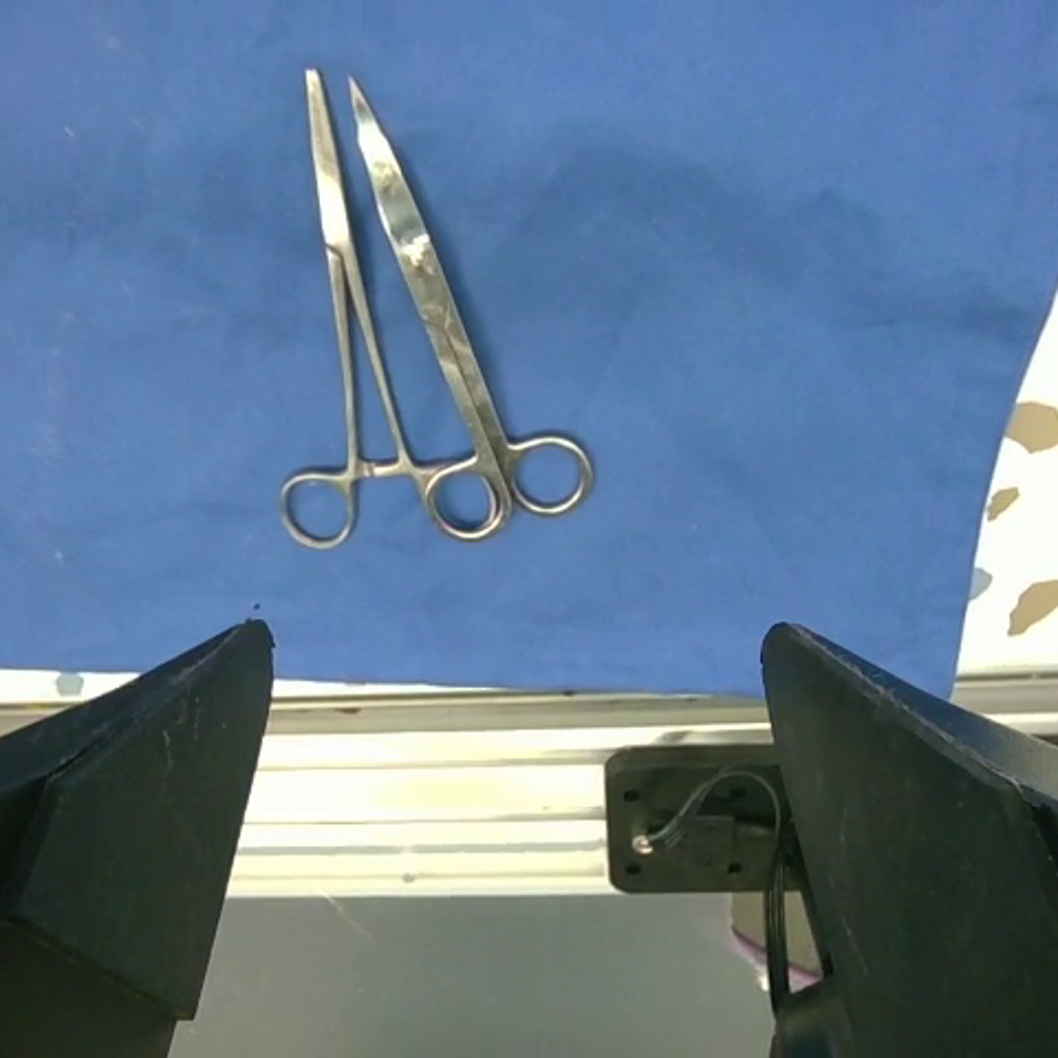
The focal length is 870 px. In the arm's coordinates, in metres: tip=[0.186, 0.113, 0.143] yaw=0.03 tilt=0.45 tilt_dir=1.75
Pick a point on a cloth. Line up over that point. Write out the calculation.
Cloth: at (794, 245)
Where the gripper would land: (550, 424)
Gap right in the picture ~ 0.066 m
Gap up in the picture ~ 0.054 m
Picture right, in the arm's axes = (cos(yaw), sin(yaw)) = (cos(0.03), sin(0.03)) = (1.000, 0.030)
Picture up, in the arm's axes = (-sin(yaw), cos(yaw)) = (-0.030, 1.000)
Move = gap right * picture right + gap up * picture up = 0.066 * (1.000, 0.030) + 0.054 * (-0.030, 1.000) = (0.064, 0.056) m
Target = tip + move = (0.186, 0.113) + (0.064, 0.056) = (0.250, 0.169) m
Length of the move = sqrt(0.064**2 + 0.056**2) = 0.085 m
Lined up before moving (within 0.02 m)? 0.085 >= 0.02, so no
